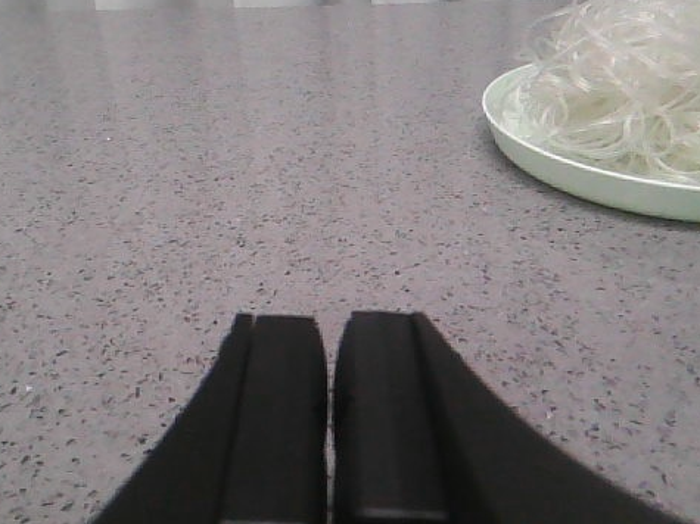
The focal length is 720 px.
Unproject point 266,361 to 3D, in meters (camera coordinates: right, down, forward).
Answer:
(-0.012, 0.014, 0.102)

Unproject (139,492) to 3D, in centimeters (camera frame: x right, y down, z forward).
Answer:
(-2.1, 2.2, 7.3)

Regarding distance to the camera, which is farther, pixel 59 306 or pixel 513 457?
pixel 59 306

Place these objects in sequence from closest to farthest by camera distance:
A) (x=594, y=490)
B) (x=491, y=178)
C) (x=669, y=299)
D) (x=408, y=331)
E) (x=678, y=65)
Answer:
(x=594, y=490), (x=408, y=331), (x=669, y=299), (x=678, y=65), (x=491, y=178)

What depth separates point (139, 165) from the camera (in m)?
0.36

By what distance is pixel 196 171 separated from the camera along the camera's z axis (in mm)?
350

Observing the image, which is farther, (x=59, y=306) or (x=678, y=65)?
(x=678, y=65)

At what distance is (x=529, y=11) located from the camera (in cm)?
61.7

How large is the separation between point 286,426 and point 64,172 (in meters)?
0.30

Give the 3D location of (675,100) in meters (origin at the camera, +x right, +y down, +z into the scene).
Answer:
(0.133, -0.066, 0.297)

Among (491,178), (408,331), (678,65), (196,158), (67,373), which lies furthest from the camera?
(196,158)

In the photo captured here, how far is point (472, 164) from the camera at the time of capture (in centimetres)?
35.1

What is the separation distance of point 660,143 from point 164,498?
0.28 meters

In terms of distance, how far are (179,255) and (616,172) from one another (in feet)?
0.62

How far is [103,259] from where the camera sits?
282mm

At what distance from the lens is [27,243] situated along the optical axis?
0.963 ft

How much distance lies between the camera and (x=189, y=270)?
27.4cm

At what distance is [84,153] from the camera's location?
0.37 metres

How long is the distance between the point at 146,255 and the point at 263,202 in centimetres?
6.0

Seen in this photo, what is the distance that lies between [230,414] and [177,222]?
229 millimetres

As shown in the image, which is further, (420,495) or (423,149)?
(423,149)

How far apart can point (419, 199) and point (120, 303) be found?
13.6cm

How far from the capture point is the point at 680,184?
0.31 m
